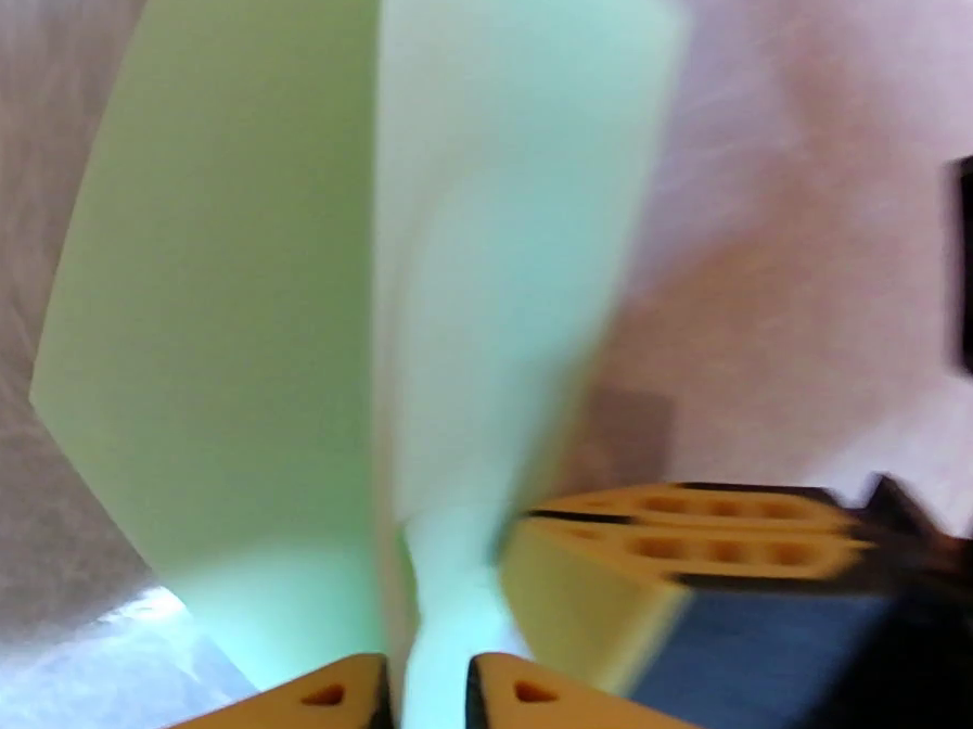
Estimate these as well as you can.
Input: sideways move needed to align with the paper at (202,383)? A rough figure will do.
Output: Left: 23 mm
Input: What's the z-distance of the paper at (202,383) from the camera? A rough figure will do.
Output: About 103 mm
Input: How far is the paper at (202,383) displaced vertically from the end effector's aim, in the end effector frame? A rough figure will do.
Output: Up: 26 mm
